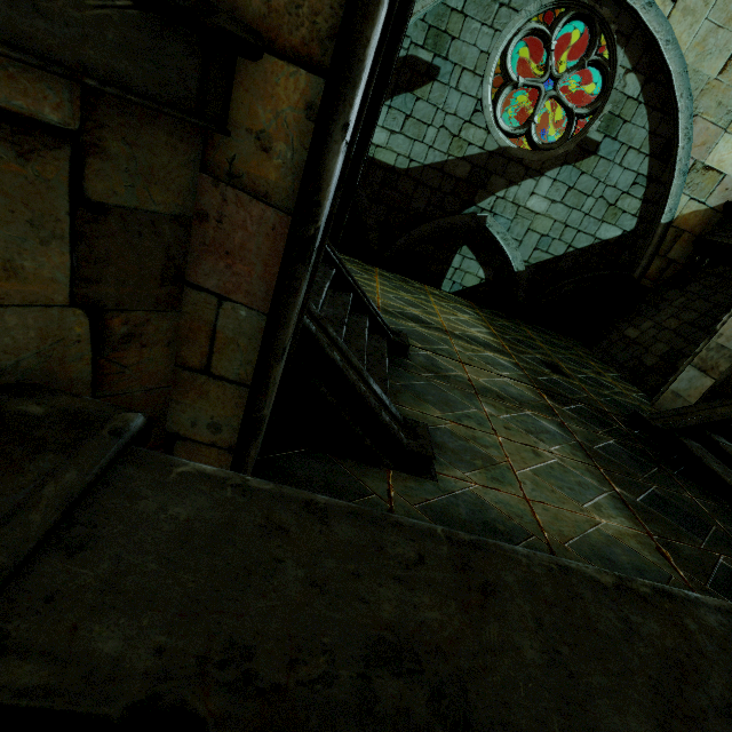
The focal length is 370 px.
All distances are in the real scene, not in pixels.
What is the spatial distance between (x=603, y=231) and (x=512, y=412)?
7381mm

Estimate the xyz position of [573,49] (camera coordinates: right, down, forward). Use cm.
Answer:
(703, -1071, 1240)

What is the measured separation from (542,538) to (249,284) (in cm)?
310

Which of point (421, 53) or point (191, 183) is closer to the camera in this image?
point (191, 183)

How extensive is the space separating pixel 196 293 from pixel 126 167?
1.64ft

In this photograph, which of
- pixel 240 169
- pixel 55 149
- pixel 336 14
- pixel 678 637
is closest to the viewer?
pixel 55 149

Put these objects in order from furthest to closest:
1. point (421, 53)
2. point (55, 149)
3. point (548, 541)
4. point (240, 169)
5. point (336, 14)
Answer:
point (421, 53)
point (548, 541)
point (240, 169)
point (336, 14)
point (55, 149)

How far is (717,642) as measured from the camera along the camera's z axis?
1507 mm

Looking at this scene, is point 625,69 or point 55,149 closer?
point 55,149

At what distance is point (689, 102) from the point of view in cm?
815

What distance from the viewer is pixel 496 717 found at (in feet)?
3.28

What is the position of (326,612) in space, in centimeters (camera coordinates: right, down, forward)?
(-12, 73, 108)

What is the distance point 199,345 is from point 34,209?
72cm

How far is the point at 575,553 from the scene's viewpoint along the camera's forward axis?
10.1 feet

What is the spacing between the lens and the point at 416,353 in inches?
221

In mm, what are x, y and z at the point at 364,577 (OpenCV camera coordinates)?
(-6, 699, 1213)

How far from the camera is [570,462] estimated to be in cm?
438

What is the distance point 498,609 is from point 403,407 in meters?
2.85

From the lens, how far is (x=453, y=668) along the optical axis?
107 cm

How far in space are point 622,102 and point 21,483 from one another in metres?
11.7

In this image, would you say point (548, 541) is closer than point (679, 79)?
Yes

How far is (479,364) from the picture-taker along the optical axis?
619 cm

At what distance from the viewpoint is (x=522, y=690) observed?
3.56ft
